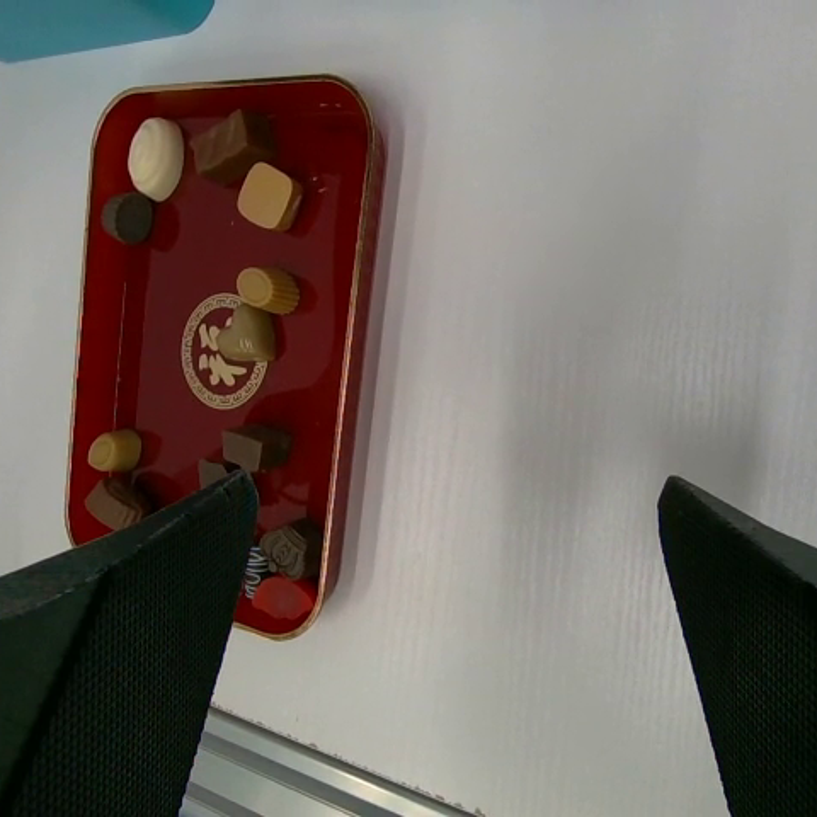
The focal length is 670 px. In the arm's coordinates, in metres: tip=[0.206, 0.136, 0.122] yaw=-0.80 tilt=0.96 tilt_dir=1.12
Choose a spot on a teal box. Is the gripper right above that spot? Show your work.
Teal box: at (5, 29)
Where the gripper would land: (589, 457)
Gap right in the image ≈ -0.295 m
Gap up in the image ≈ 0.211 m
Image right, in the arm's axes = (cos(yaw), sin(yaw)) = (cos(-0.80), sin(-0.80)) = (0.697, -0.717)
Image up, in the arm's axes = (-sin(yaw), cos(yaw)) = (0.717, 0.697)
Move = gap right · image right + gap up · image up = -0.295 · (0.697, -0.717) + 0.211 · (0.717, 0.697) = (-0.054, 0.359) m
Target = tip + move = (0.206, 0.136) + (-0.054, 0.359) = (0.152, 0.495) m
Length of the move = √((-0.054)² + 0.359²) = 0.363 m
Lined up (within 0.02 m)? 0.363 ≥ 0.02, so no
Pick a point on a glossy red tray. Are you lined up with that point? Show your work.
Glossy red tray: at (155, 297)
Where the gripper would land: (589, 457)
Gap right in the image ≈ -0.222 m
Gap up in the image ≈ 0.073 m
Image right, in the arm's axes = (cos(yaw), sin(yaw)) = (cos(-0.80), sin(-0.80)) = (0.697, -0.717)
Image up, in the arm's axes = (-sin(yaw), cos(yaw)) = (0.717, 0.697)
Move = gap right · image right + gap up · image up = -0.222 · (0.697, -0.717) + 0.073 · (0.717, 0.697) = (-0.102, 0.210) m
Target = tip + move = (0.206, 0.136) + (-0.102, 0.210) = (0.104, 0.346) m
Length of the move = √((-0.102)² + 0.210²) = 0.233 m
Lined up (within 0.02 m)? 0.233 ≥ 0.02, so no
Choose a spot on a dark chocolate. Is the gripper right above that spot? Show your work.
Dark chocolate: at (130, 211)
Where the gripper would land: (589, 457)
Gap right in the image ≈ -0.223 m
Gap up in the image ≈ 0.113 m
Image right, in the arm's axes = (cos(yaw), sin(yaw)) = (cos(-0.80), sin(-0.80)) = (0.697, -0.717)
Image up, in the arm's axes = (-sin(yaw), cos(yaw)) = (0.717, 0.697)
Move = gap right · image right + gap up · image up = -0.223 · (0.697, -0.717) + 0.113 · (0.717, 0.697) = (-0.074, 0.239) m
Target = tip + move = (0.206, 0.136) + (-0.074, 0.239) = (0.132, 0.375) m
Length of the move = √((-0.074)² + 0.239²) = 0.250 m
Lined up (within 0.02 m)? 0.250 ≥ 0.02, so no
